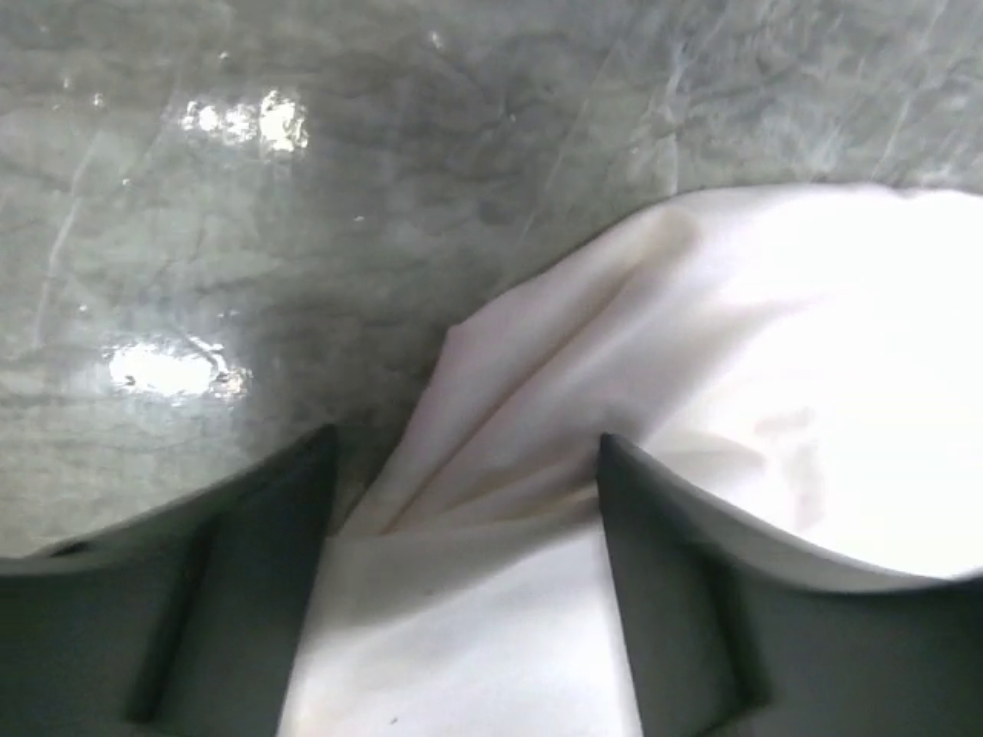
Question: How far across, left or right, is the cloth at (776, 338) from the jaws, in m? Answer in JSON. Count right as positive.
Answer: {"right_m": 0.080}

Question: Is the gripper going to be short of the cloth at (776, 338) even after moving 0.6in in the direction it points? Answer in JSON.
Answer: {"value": true}

